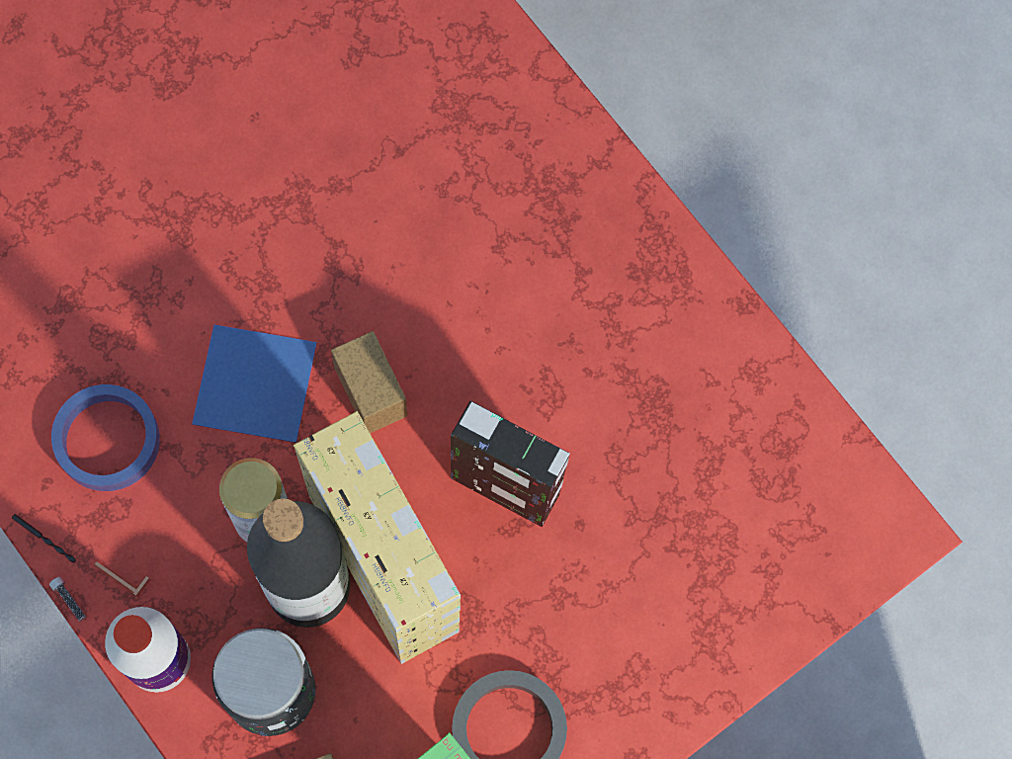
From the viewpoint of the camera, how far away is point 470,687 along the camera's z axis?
1791 mm

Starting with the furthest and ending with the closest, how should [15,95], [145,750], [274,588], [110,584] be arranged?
[145,750] > [15,95] > [110,584] > [274,588]

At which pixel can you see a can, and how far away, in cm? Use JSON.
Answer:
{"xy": [249, 491], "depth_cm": 172.0}

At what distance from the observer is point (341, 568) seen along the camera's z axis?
1.702 m

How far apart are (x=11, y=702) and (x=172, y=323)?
35.35 inches

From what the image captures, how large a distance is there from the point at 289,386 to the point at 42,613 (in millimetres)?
896

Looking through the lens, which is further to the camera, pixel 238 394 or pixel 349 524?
pixel 238 394

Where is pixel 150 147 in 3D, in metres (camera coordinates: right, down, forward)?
(-0.341, -0.222, 1.945)

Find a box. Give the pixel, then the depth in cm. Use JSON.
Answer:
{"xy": [380, 537], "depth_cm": 164.4}

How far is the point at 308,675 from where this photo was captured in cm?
171.5

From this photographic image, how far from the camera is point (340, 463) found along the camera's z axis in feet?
5.443

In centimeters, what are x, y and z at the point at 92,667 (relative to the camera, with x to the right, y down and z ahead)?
(-53.3, 37.1, 261.0)

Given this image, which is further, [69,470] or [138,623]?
[69,470]

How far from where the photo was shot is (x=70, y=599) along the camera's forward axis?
1.817 m

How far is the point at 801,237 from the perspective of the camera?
110.12 inches

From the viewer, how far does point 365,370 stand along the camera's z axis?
1.827 meters

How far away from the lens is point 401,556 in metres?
1.640

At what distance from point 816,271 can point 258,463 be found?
1255mm

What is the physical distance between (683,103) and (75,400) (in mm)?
1253
